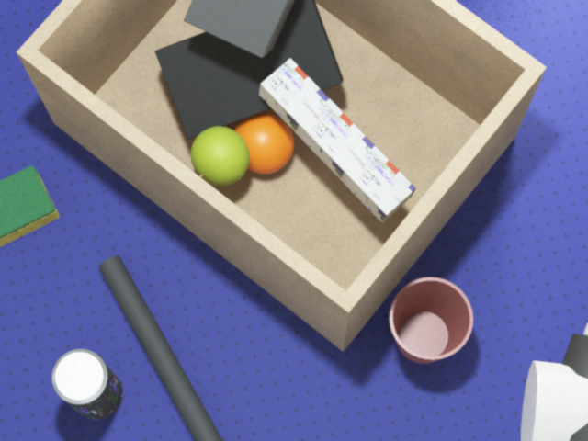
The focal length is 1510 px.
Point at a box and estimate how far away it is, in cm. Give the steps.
Position in the image: (237, 75)
Opposite edges: (171, 94), (327, 37)
Size in pixels = √((327 − 171)² + (94 − 37)²) = 166 px
True size ≈ 17.1 cm
Depth = focal length × true size ÷ size in pixels = 1510 × 17.1 ÷ 166 = 155.5 cm
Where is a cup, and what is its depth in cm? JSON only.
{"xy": [430, 320], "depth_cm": 158.5}
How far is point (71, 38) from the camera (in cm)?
148.5
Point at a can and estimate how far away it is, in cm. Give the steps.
Position in the image: (87, 384)
Opposite edges: (68, 403), (106, 366)
Size in pixels = √((106 − 68)² + (403 − 366)²) = 53 px
True size ≈ 5.0 cm
Depth = focal length × true size ÷ size in pixels = 1510 × 5.0 ÷ 53 = 142.5 cm
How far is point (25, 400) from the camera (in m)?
1.573
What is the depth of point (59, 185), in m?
1.629
